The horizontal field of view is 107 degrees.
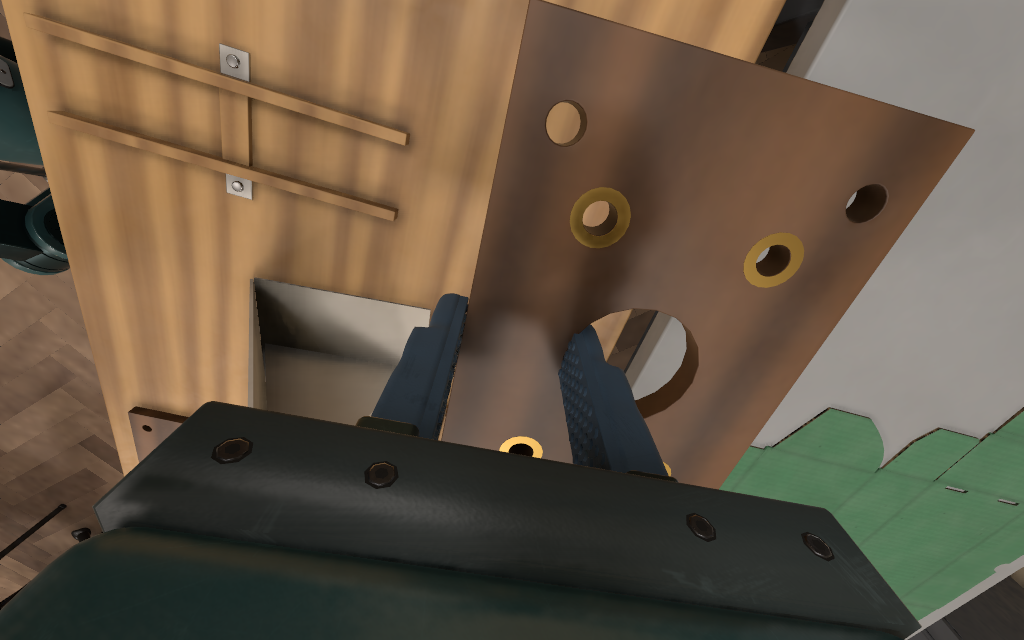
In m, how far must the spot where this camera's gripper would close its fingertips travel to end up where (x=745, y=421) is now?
0.10

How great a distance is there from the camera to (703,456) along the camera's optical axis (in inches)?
6.61

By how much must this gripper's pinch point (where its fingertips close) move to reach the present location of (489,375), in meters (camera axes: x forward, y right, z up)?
(-0.004, -0.010, -0.018)

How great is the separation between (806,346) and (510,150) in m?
0.13

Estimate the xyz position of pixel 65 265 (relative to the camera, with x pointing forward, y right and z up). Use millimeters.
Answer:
(664, -773, 94)

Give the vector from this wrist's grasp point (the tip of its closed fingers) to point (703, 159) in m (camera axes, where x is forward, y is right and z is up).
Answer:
(-0.041, 0.055, 0.051)

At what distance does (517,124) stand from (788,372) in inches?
5.29

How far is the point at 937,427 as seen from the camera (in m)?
0.43

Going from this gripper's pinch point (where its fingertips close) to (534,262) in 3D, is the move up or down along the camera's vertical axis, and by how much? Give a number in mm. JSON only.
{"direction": "up", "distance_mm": 23}

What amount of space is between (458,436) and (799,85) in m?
0.16

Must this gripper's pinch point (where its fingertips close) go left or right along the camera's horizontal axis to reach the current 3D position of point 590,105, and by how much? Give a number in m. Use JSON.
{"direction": "right", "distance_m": 0.021}

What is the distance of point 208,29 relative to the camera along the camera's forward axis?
31.3 centimetres

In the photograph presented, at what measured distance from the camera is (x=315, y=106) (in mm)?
326

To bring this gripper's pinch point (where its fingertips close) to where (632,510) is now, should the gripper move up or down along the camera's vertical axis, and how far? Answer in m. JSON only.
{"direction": "down", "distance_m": 0.026}

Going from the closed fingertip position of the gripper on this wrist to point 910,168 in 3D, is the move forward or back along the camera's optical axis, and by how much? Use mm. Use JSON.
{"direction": "back", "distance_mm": 40}

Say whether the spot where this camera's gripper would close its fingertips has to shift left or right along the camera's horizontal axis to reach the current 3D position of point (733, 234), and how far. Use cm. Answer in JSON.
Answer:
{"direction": "right", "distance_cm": 7.0}

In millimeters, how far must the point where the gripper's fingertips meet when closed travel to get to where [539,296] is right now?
25

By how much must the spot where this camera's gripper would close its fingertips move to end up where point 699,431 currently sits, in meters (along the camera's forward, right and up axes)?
(0.009, 0.078, -0.043)

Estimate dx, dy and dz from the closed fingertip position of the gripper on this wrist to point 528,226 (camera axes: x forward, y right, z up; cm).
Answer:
(-3.1, 0.4, 3.3)

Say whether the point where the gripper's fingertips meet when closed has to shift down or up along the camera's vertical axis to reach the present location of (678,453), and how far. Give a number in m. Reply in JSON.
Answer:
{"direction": "down", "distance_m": 0.054}
